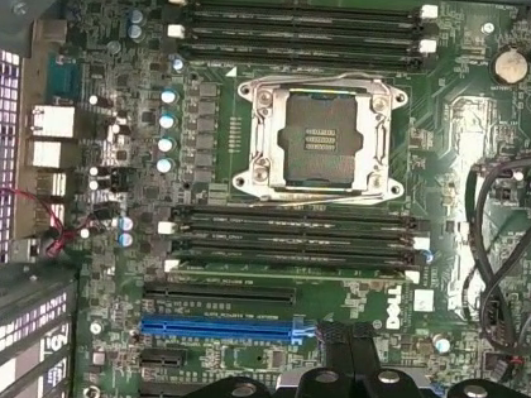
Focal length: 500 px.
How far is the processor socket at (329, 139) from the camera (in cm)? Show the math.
Physical span ≈ 8.5 cm
Edge pixels: (250, 136), (390, 142)
Span in pixels = √((390 − 250)² + (142 − 136)²) = 140 px
Distance from the camera = focal length × physical span ÷ span in pixels = 500 × 8.5 ÷ 140 = 30.4 cm
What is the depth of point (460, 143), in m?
0.306
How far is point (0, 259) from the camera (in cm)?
25.7
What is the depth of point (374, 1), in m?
0.306
